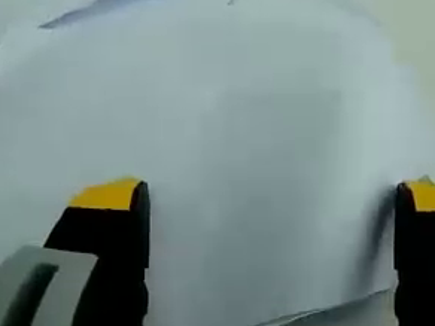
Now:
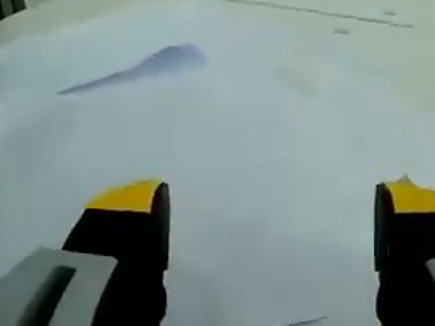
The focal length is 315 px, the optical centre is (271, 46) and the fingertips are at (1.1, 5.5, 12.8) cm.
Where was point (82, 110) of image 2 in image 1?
[50, 50]
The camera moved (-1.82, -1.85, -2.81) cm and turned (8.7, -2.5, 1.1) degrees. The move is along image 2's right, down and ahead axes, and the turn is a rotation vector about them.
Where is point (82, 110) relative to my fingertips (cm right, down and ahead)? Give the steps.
In image 1: (50, 50)
Lens distortion: too large to triangulate
Depth ~ 23.1 cm
Right of the camera ~ -16.2 cm
Down from the camera ~ 5.6 cm
Offset = (right, down, depth) - fingertips = (-16.2, 5.6, 23.1) - (1.1, 5.5, 12.8) = (-17.3, 0.1, 10.3) cm
If I closed now, would that point be between the fingertips? no
